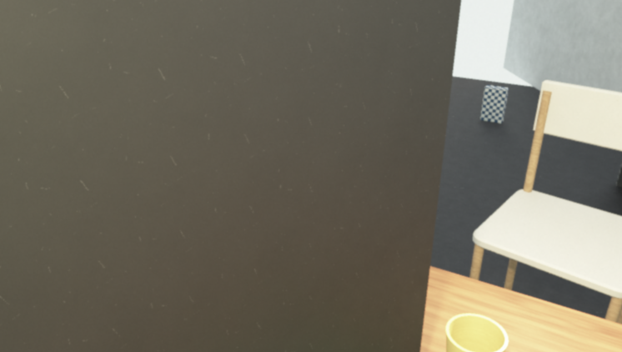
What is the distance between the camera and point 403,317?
0.558 metres

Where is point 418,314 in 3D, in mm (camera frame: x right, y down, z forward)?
(116, 149, 574)

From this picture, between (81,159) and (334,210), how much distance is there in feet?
0.681

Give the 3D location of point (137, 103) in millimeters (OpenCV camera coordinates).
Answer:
(-97, -40, 294)

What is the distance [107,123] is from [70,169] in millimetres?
32

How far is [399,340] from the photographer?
569 mm

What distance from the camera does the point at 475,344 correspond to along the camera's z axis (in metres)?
0.648

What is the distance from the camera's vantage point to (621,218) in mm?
1692

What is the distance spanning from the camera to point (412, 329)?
1.894 feet

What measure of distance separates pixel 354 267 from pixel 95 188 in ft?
0.824

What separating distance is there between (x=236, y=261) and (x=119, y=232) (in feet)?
0.311

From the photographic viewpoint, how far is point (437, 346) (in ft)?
2.370

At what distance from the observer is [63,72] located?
26.4 centimetres

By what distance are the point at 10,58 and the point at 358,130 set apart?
0.246m

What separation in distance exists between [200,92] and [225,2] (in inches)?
2.12

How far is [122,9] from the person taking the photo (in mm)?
271

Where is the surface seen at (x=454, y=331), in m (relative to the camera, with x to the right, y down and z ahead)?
(0.173, 0.187, 0.638)

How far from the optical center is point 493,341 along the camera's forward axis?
63.0 cm
